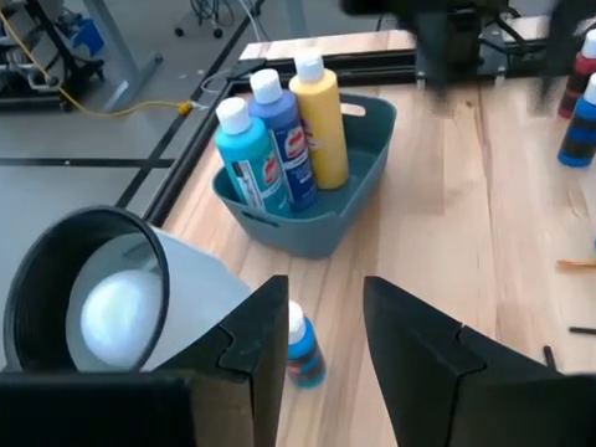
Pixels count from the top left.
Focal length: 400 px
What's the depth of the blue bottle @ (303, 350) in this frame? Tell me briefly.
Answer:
The estimated depth of the blue bottle @ (303, 350) from the camera is 29.9 centimeters.
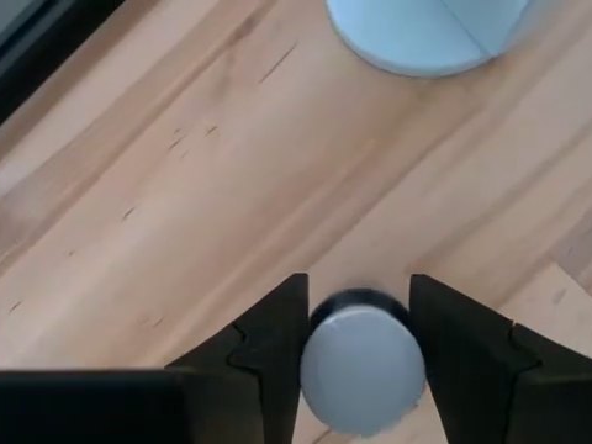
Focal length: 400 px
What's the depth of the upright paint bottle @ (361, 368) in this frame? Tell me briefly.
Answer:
The estimated depth of the upright paint bottle @ (361, 368) from the camera is 8.4 centimeters.
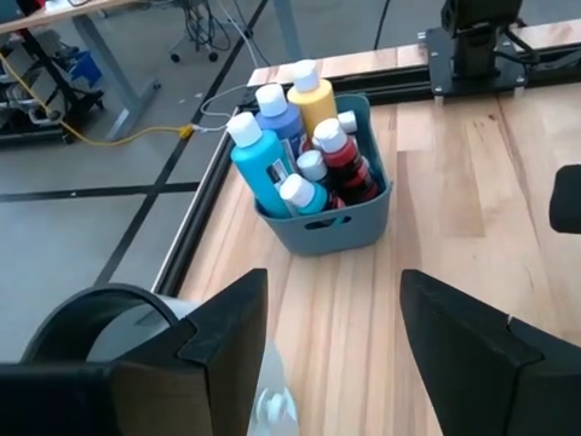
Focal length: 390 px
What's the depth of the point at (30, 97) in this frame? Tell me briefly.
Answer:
The estimated depth of the point at (30, 97) from the camera is 247.9 centimeters.
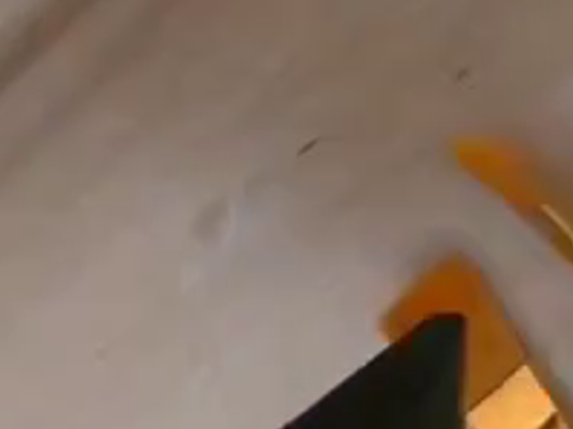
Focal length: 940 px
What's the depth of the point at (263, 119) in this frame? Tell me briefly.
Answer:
The estimated depth of the point at (263, 119) from the camera is 11.1 centimeters.
